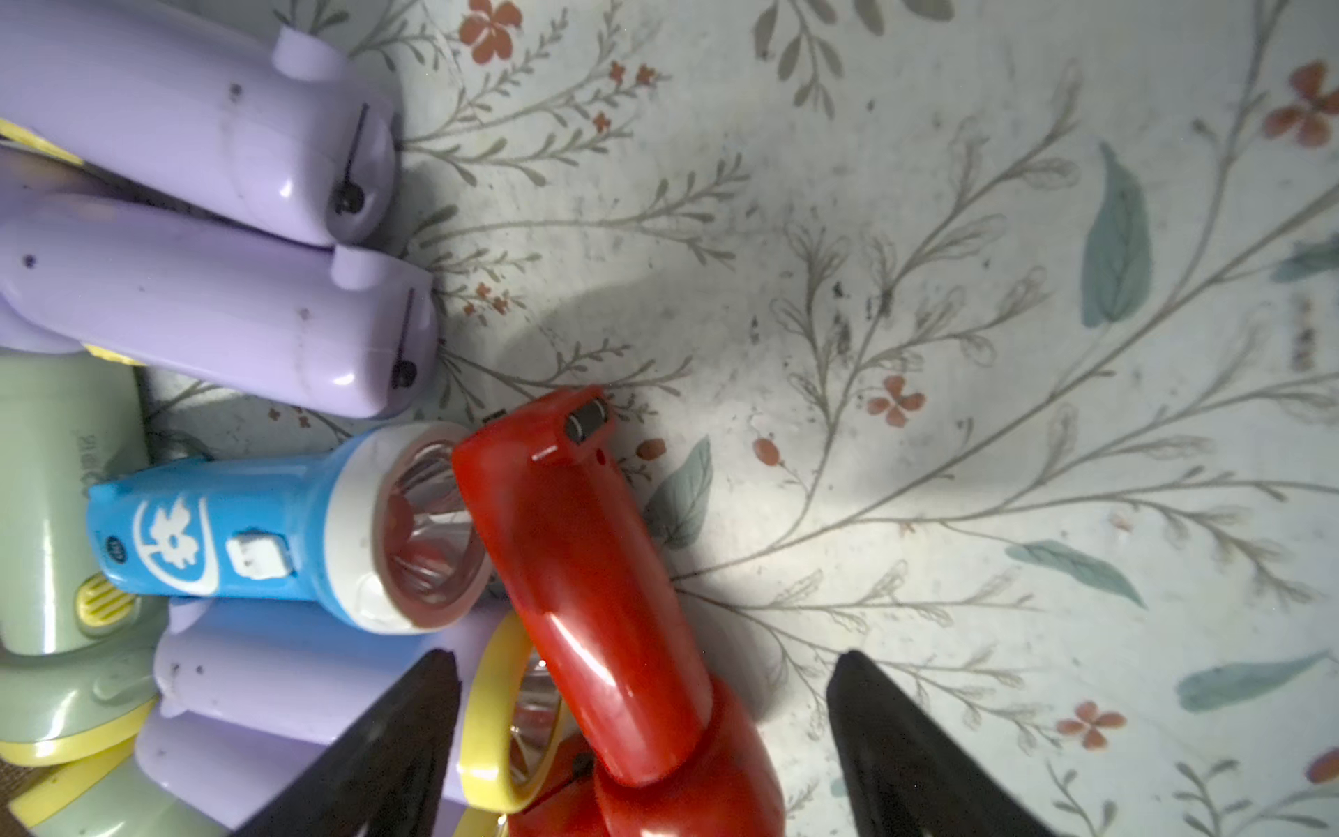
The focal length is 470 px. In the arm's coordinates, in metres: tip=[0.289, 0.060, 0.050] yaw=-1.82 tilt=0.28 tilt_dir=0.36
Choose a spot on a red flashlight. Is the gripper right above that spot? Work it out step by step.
Red flashlight: at (579, 566)
Spot straight below the gripper: (661, 632)
Error right in the picture ~ -0.018 m
Error up in the picture ~ 0.016 m
Picture right, in the arm's axes = (cos(yaw), sin(yaw)) = (cos(-1.82), sin(-1.82)) = (-0.247, -0.969)
Picture up, in the arm's axes = (-sin(yaw), cos(yaw)) = (0.969, -0.247)
Move = error right * picture right + error up * picture up = -0.018 * (-0.247, -0.969) + 0.016 * (0.969, -0.247) = (0.020, 0.013) m
New position = tip + move = (0.289, 0.060) + (0.020, 0.013) = (0.309, 0.073) m
Distance to move = sqrt(0.020**2 + 0.013**2) = 0.024 m
Lined up (within 0.02 m)? 0.024 >= 0.02, so no
